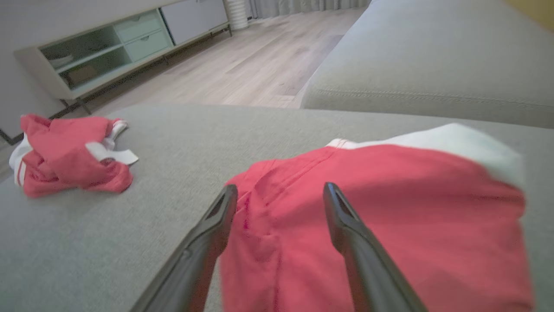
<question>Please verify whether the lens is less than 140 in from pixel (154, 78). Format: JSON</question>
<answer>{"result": true}</answer>
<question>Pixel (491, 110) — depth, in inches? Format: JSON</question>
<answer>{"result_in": 13.1}</answer>
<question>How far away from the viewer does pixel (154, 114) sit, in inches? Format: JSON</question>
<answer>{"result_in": 16.3}</answer>
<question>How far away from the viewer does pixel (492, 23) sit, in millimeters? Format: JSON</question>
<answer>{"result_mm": 502}</answer>
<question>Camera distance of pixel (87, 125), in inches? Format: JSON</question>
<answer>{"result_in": 11.3}</answer>
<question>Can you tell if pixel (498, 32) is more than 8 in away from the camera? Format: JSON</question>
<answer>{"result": true}</answer>
